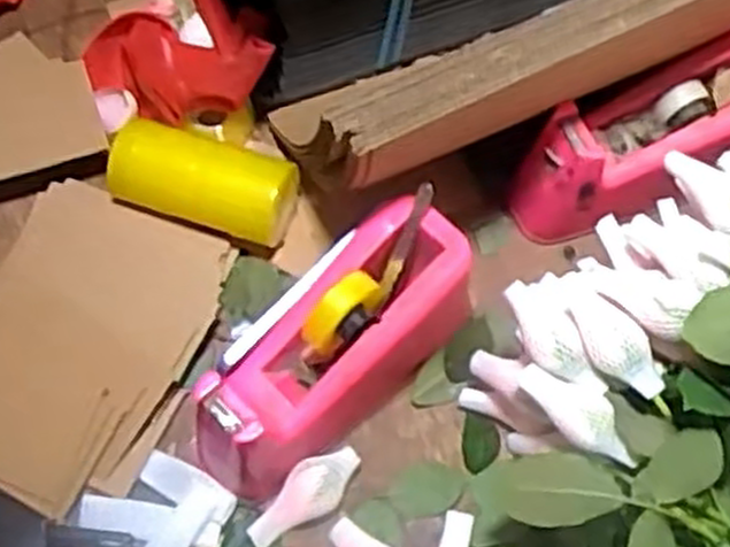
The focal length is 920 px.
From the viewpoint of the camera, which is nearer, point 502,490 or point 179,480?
point 502,490

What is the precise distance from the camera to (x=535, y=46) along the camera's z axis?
0.526m

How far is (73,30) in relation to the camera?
760 mm

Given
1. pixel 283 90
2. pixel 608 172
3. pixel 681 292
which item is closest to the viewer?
pixel 681 292

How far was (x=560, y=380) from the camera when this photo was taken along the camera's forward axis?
54.1 cm

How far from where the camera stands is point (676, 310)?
1.647 ft

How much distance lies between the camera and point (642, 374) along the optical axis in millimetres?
516

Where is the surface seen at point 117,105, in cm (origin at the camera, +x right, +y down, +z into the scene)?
(-18.9, -12.9, 70.9)

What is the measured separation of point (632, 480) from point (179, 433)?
0.295 meters

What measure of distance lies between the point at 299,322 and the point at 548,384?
0.155 metres

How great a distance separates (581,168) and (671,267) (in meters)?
0.106

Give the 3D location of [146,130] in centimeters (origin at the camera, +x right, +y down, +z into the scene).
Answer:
(-15.3, -10.1, 65.1)

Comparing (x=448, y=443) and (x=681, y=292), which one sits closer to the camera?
(x=681, y=292)

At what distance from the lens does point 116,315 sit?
64.3cm

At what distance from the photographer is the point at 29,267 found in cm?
65.8

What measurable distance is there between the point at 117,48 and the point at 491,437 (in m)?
0.404

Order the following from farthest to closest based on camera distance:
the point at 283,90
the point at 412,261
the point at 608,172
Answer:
1. the point at 283,90
2. the point at 608,172
3. the point at 412,261

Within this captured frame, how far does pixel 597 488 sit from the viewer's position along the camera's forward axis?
0.517m

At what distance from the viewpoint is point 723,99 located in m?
0.625

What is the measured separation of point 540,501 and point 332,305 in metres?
0.167

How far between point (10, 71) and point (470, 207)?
359 millimetres

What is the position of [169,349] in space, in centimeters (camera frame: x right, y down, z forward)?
(-13.0, 5.1, 61.7)
